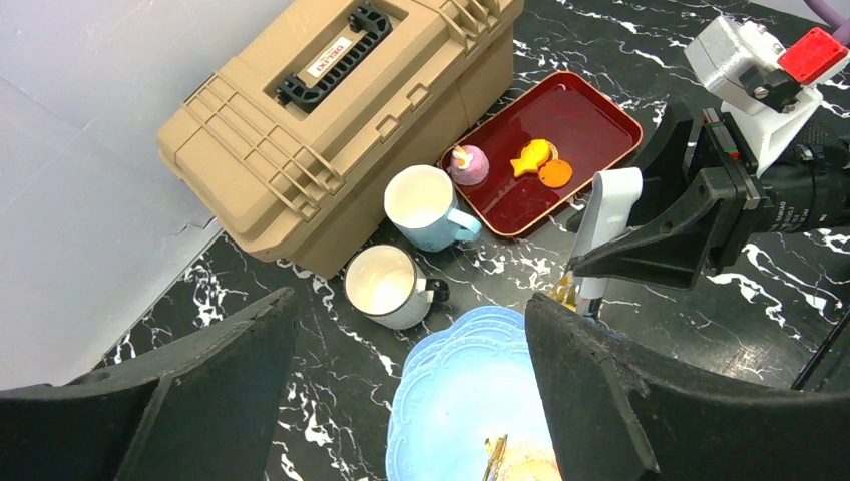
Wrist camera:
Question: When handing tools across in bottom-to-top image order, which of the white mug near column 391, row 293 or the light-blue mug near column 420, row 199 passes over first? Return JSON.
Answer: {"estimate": "the white mug"}

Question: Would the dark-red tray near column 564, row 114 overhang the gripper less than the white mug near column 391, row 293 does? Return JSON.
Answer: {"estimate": "no"}

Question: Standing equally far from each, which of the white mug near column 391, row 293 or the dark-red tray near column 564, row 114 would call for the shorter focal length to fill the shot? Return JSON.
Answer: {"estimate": "the dark-red tray"}

